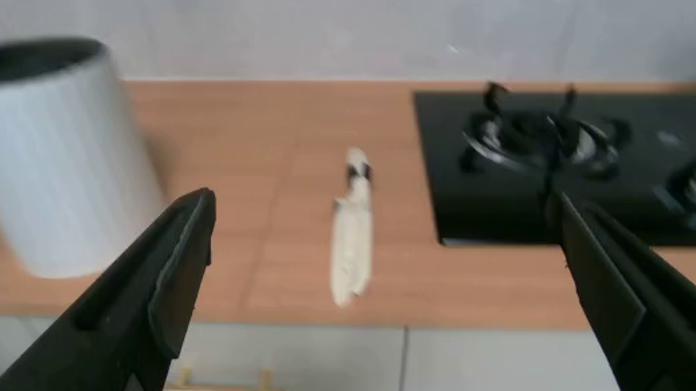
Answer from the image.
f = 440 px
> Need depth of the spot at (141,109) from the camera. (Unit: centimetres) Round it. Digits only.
77
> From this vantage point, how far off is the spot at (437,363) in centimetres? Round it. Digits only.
50
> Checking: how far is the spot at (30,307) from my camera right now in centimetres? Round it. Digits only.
43
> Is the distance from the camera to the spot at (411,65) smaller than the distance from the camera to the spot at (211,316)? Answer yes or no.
No.
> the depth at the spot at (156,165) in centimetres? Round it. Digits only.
62
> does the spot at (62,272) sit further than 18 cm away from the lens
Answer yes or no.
Yes.
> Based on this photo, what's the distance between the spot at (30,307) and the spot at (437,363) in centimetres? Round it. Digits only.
43
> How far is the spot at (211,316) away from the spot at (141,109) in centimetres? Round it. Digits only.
49
